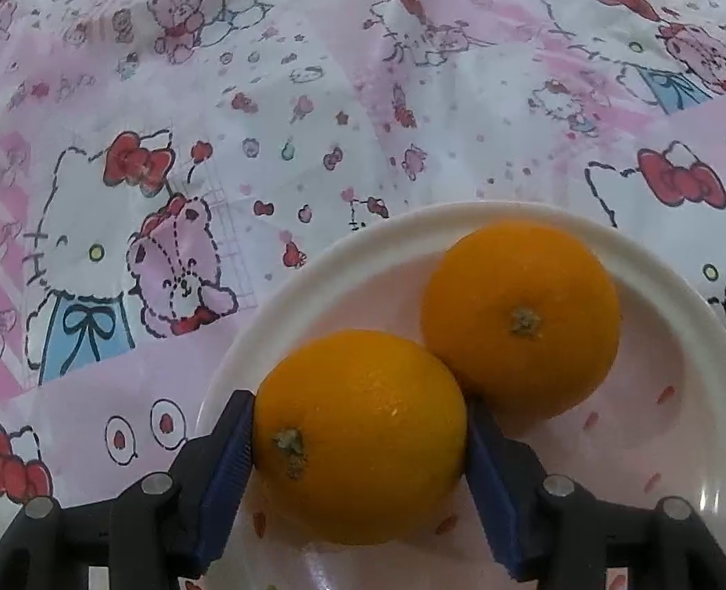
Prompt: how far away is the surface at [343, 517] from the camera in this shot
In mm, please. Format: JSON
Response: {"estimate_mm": 94}

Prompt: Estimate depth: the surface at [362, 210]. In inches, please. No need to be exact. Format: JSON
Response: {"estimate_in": 6}

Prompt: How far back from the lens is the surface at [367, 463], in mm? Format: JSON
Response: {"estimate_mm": 91}

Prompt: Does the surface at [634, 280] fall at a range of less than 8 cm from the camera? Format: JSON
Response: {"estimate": false}

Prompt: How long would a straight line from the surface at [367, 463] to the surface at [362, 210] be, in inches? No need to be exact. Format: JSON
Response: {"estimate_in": 4}

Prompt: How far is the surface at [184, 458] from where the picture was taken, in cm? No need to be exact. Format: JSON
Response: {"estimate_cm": 8}

